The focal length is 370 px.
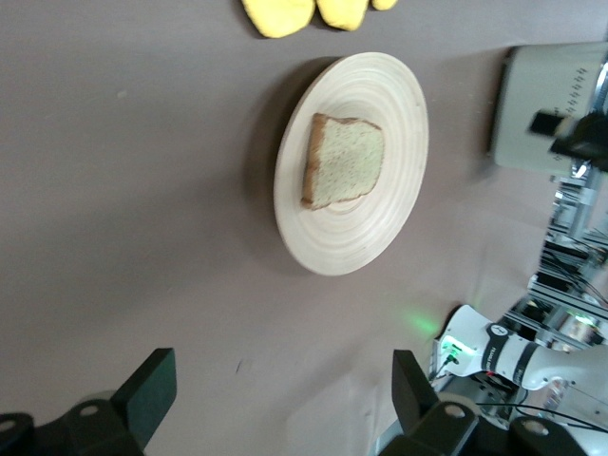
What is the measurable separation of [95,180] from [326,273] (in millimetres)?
311

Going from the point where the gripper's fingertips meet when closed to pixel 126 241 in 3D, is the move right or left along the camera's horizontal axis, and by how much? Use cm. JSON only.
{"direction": "left", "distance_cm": 16.5}

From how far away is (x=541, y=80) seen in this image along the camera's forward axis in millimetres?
709

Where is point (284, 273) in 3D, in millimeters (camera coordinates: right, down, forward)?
(-32, 58, 518)

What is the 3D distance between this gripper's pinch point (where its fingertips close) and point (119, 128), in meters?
0.268

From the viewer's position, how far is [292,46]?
41.1 cm

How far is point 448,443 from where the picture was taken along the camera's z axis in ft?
0.296

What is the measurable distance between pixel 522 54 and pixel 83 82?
0.787m

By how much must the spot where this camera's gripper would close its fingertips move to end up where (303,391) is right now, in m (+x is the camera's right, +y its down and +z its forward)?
(0.004, 0.216, 0.476)

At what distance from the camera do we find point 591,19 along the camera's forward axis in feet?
3.313

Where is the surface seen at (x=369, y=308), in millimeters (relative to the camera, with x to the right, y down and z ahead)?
(118, 145, 701)

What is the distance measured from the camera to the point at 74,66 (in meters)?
0.287

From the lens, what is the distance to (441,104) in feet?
2.129

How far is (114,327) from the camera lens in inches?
14.75

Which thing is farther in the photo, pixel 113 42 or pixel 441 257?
pixel 441 257

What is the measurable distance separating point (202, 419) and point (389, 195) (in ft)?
1.396

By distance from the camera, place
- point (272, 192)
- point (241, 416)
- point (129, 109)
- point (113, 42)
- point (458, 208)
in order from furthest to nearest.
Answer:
point (458, 208)
point (241, 416)
point (272, 192)
point (129, 109)
point (113, 42)

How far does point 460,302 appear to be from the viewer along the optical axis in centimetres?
102.1

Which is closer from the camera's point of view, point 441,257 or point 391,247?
point 391,247

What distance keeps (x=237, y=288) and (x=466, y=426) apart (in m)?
0.394

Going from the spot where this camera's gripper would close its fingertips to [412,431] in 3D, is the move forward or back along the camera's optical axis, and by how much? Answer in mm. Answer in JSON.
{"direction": "back", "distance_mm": 73}

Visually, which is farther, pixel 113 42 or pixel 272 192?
pixel 272 192

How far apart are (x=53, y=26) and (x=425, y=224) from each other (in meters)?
0.652

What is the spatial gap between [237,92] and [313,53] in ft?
0.370

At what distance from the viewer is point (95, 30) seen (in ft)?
0.946

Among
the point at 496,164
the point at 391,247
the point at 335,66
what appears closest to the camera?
the point at 335,66

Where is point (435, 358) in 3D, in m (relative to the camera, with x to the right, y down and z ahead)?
(0.359, 0.353, 1.024)
